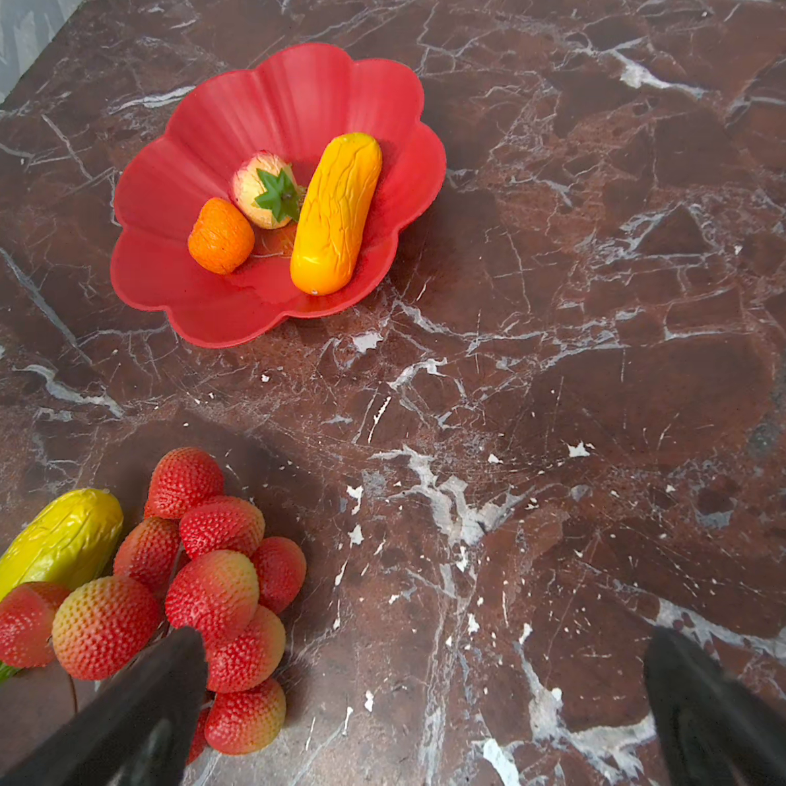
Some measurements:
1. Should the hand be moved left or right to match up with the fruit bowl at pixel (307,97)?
left
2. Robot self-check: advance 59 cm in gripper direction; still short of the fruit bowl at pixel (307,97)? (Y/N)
N
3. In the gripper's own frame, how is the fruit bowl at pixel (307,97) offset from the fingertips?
9.1 cm to the left / 12.6 cm up / 38.1 cm forward
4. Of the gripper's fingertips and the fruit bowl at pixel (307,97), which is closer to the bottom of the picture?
the gripper's fingertips
